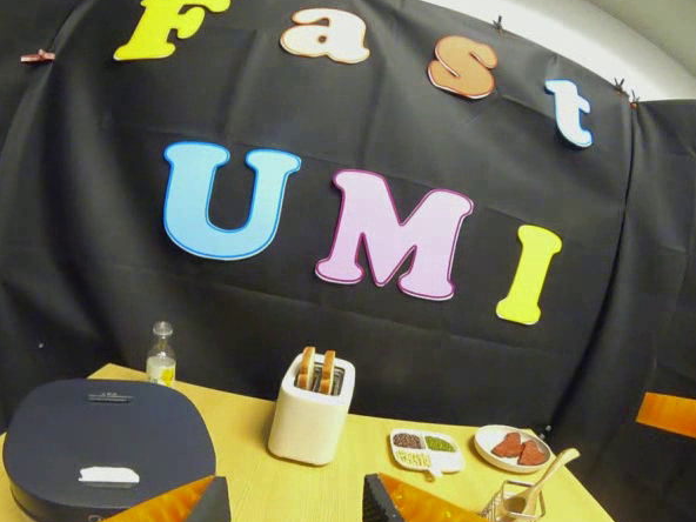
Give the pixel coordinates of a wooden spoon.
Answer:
[548,470]

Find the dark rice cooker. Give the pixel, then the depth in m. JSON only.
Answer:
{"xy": [107, 452], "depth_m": 0.261}

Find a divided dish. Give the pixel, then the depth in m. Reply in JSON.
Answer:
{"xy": [425, 452], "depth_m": 0.665}

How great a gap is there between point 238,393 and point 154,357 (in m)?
0.283

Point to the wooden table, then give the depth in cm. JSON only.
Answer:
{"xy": [275, 513], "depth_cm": 42.9}

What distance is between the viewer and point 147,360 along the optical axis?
71.8 cm

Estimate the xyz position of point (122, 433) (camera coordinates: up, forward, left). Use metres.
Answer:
(-0.193, 0.299, 0.227)

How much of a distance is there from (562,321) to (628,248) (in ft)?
1.180

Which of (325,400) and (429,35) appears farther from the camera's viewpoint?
(429,35)

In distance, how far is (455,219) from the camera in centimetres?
92.6

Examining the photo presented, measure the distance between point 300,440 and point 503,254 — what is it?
2.339 feet

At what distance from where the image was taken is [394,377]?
3.080ft

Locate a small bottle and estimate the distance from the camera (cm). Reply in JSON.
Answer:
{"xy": [160, 354], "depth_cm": 72.2}

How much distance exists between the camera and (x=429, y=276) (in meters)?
0.933

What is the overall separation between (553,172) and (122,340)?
1.284 m

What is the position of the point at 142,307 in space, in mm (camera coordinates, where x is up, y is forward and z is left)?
(-122, 860, 518)

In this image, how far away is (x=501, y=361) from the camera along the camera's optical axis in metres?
0.965

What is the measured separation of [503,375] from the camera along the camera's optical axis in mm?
969

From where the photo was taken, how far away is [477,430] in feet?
2.481

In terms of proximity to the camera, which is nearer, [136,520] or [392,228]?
[136,520]

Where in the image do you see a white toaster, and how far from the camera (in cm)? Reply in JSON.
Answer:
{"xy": [312, 413], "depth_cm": 57.5}

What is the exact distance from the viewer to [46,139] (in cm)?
78.9
